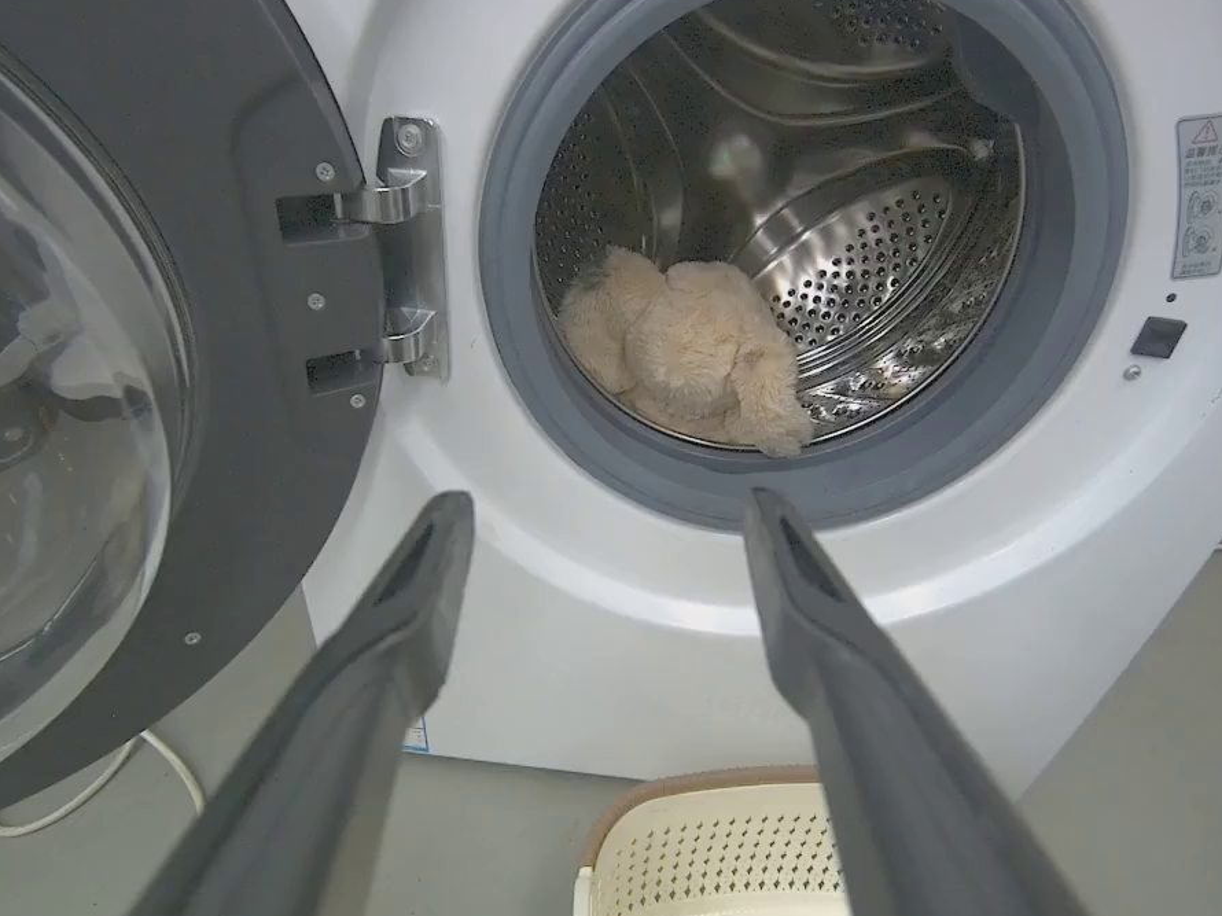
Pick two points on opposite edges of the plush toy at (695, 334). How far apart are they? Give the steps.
Actual size ≈ 12.5 cm
Endpoints: (672, 428), (713, 264)
Apparent size = √((713 - 672)² + (428 - 264)²) = 169 px
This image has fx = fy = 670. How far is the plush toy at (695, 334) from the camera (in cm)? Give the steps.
Distance from the camera = focal length · actual size / apparent size = 670 · 12.5 / 169 = 49.6 cm
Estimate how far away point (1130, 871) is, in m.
0.598
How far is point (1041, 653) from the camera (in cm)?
47.4
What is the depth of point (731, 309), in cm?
48.0
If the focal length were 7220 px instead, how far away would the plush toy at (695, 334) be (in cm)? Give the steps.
Distance from the camera = focal length · actual size / apparent size = 7220 · 12.5 / 169 = 534.0 cm
